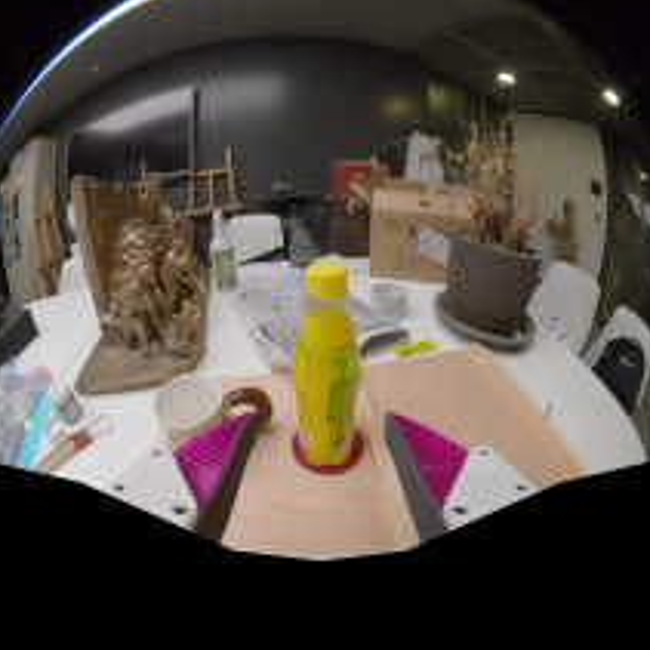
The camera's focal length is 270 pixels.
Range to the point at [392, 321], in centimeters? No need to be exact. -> 54 cm
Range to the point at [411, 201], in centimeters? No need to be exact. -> 72 cm
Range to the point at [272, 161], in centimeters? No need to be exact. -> 196 cm
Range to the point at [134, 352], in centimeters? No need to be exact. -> 41 cm
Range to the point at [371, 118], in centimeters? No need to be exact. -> 193 cm
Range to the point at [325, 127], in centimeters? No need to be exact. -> 191 cm
